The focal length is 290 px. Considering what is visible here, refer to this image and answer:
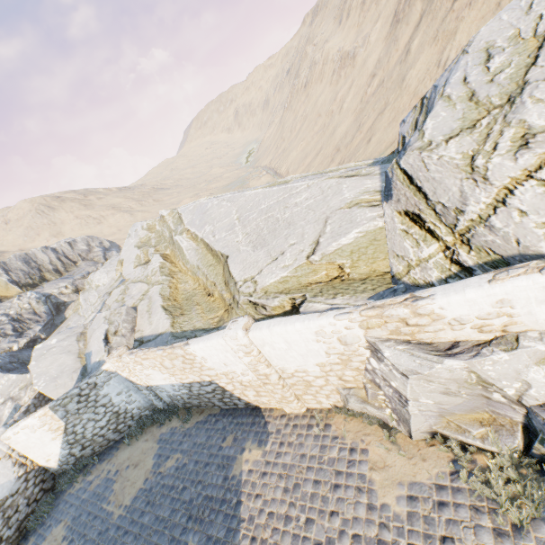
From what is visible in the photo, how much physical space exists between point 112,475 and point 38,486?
3.80m

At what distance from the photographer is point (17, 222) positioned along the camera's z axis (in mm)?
67130

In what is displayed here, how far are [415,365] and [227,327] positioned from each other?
4.29 m

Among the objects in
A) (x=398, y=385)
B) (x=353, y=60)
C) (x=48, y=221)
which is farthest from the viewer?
(x=48, y=221)

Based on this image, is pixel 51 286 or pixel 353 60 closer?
pixel 51 286

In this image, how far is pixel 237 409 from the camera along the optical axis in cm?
964

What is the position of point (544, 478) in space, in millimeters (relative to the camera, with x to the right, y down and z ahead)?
(4316, 3271, 4654)

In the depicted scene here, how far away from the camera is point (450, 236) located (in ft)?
19.5

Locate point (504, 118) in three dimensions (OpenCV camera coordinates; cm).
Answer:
(427, -285, 534)

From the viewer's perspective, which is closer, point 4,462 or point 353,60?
point 4,462

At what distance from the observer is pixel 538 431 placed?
4562 mm

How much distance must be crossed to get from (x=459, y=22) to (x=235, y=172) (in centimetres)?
5439

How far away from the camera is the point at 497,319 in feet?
15.0

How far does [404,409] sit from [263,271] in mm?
5729

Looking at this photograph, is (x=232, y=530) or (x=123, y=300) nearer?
(x=232, y=530)

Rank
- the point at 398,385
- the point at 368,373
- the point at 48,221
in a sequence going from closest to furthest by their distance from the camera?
1. the point at 398,385
2. the point at 368,373
3. the point at 48,221

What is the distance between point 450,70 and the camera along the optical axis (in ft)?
24.2

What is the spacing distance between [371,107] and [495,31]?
3574 cm

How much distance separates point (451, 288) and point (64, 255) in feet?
125

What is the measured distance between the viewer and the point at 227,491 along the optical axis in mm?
7481

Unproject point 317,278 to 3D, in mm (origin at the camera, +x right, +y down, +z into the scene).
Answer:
(1352, 172, 8770)

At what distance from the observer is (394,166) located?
21.2 ft

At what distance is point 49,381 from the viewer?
43.0 feet
